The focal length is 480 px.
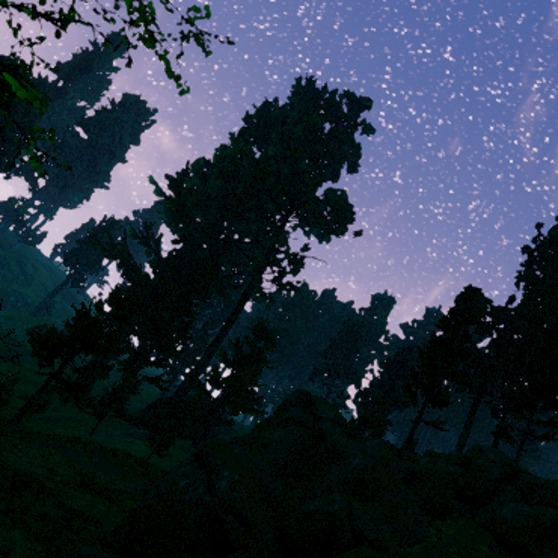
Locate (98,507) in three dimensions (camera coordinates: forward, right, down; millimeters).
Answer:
(22640, -8116, 10564)

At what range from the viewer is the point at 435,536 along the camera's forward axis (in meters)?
23.6

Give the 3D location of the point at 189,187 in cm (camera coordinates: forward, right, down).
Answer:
(7738, -1292, -1345)

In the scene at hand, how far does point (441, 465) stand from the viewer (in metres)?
28.1

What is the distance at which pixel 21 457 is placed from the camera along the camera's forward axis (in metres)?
26.9

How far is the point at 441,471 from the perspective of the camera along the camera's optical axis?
26780 mm

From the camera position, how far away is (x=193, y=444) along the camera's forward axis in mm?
53391

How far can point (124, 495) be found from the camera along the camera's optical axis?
82.4ft

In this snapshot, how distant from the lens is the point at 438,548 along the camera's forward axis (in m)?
22.6

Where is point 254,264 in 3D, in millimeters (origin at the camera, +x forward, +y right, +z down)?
(62753, -2736, -1592)

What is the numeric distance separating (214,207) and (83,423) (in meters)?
34.1

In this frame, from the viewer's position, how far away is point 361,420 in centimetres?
4787

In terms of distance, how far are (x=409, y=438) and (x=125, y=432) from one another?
29.5 m

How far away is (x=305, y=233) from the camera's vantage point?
73806 millimetres
